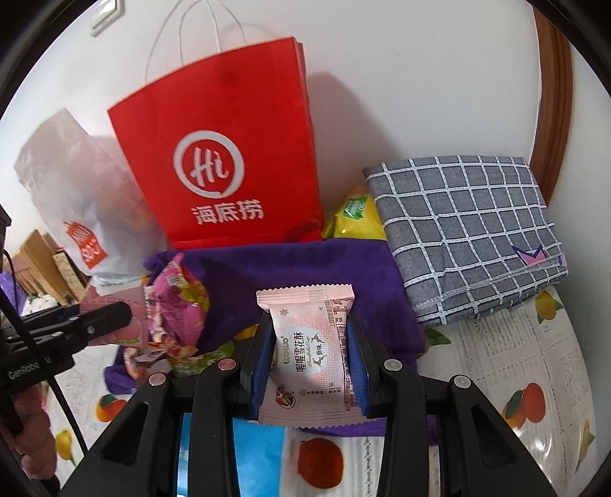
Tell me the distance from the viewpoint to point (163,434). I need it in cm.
Roughly 4.4 cm
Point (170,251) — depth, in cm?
Roughly 31.4 cm
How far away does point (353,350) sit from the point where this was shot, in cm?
Roughly 9.3 cm
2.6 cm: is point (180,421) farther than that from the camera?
Yes
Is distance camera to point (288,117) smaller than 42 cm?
Yes
